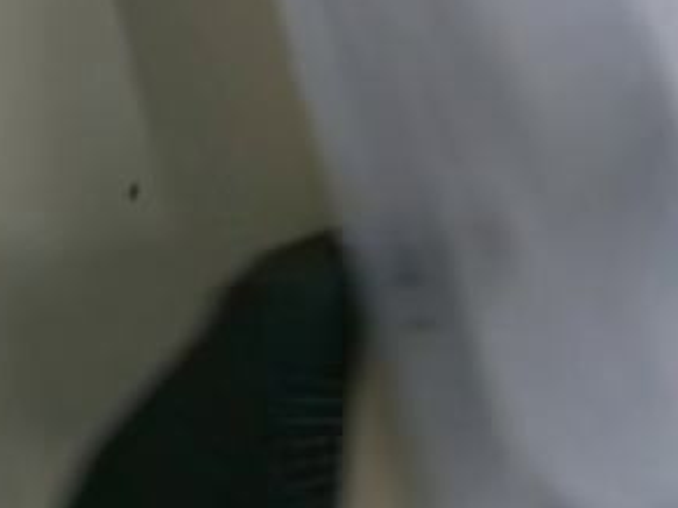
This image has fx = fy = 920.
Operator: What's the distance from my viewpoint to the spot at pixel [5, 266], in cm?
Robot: It's 9.5 centimetres away.
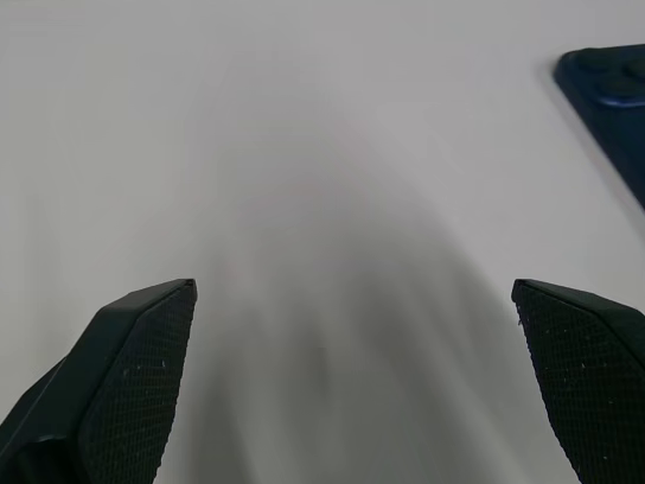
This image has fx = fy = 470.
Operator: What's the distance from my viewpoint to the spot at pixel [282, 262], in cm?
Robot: It's 15.4 centimetres away.
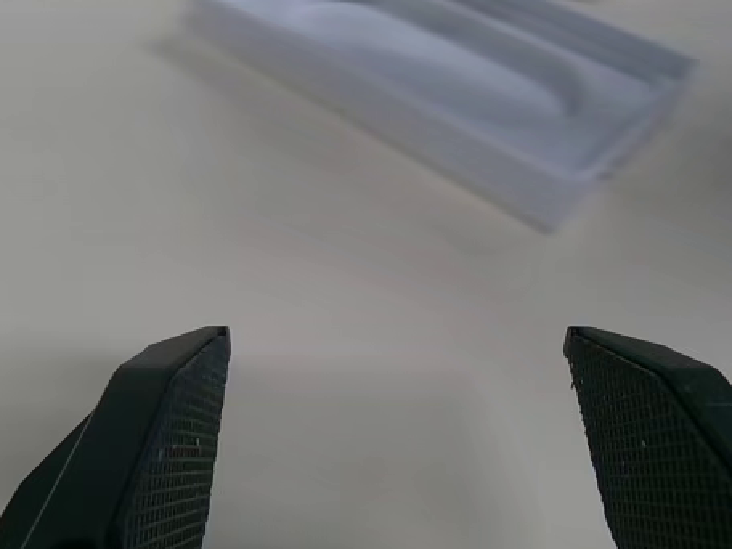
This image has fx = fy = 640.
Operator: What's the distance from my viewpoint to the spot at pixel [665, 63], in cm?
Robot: It's 23.6 centimetres away.
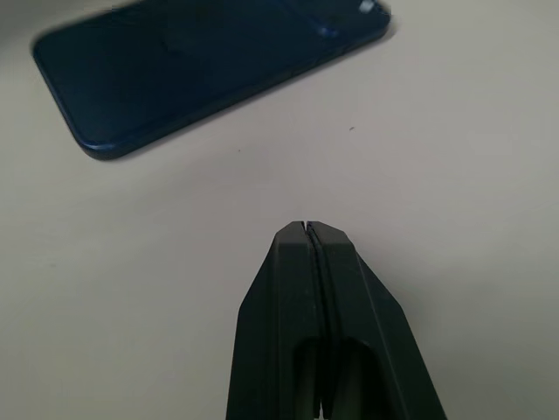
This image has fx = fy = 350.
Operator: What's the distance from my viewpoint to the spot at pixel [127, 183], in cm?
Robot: It's 13.0 centimetres away.
